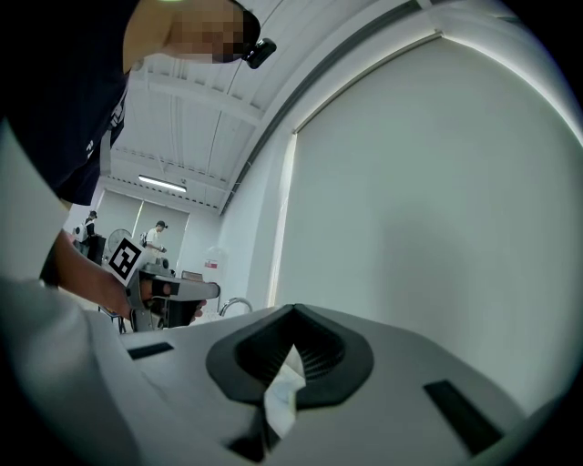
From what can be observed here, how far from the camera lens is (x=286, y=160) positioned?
1162mm

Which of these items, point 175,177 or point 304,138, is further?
point 175,177

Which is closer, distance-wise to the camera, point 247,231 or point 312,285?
point 312,285

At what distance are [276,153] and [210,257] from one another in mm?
1537

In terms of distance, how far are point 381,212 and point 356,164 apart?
28.8 cm

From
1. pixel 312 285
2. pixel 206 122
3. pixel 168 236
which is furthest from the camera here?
pixel 168 236

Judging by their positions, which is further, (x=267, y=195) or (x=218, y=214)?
(x=218, y=214)

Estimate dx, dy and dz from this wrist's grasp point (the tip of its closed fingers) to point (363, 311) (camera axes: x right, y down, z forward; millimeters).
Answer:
(241, 207, 284)

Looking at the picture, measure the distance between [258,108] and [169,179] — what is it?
298.7 cm

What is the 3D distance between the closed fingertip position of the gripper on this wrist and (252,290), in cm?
84.5

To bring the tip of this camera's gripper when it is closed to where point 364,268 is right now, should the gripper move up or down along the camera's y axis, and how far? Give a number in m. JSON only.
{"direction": "down", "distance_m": 0.067}

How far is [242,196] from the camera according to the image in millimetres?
1794

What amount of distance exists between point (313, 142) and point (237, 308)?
4.582 ft

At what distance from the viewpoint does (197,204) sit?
3942 millimetres

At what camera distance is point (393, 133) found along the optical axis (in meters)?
0.43

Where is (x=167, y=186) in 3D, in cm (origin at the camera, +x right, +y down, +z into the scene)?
(-291.4, -110.2, 245.6)

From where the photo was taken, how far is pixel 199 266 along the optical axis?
3.67 meters

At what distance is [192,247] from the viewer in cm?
368.7

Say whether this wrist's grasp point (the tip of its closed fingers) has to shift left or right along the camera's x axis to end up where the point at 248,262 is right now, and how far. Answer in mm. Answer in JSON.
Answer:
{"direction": "left", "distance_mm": 298}

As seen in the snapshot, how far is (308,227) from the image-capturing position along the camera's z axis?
746mm

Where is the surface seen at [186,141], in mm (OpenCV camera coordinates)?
(-1767, -1534, 1701)

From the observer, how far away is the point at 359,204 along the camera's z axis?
20.41 inches

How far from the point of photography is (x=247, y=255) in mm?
971

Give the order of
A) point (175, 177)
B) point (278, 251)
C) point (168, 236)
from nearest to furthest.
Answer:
point (278, 251), point (175, 177), point (168, 236)

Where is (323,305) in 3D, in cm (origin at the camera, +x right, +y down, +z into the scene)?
(13.0, 29.9, 52.4)

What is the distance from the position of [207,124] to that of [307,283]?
234.5 cm

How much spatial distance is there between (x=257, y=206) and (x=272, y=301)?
2.346ft
